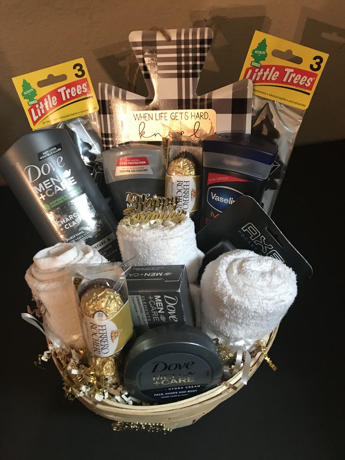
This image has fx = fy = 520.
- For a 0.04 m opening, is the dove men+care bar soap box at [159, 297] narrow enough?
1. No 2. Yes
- 1.
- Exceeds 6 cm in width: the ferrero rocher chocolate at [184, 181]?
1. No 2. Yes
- 1.
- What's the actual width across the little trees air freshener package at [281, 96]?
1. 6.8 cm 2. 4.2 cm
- 1.
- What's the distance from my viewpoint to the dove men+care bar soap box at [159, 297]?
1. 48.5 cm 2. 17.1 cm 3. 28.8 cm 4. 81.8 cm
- 1.
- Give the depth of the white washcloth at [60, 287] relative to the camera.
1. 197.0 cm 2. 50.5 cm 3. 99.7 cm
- 2.
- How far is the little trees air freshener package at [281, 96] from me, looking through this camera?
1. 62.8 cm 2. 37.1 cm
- 1.
